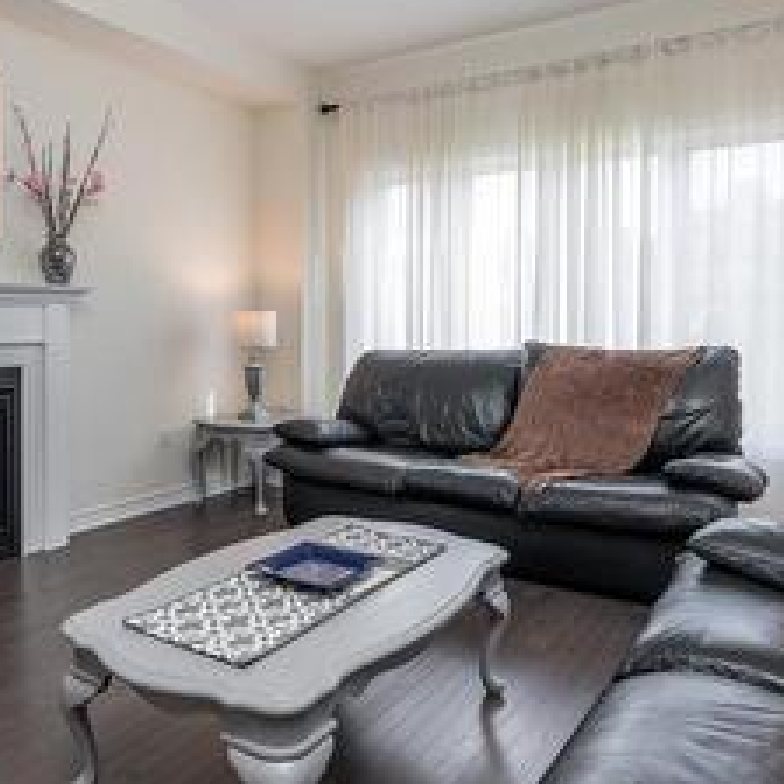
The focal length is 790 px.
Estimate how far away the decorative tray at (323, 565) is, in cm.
200.8
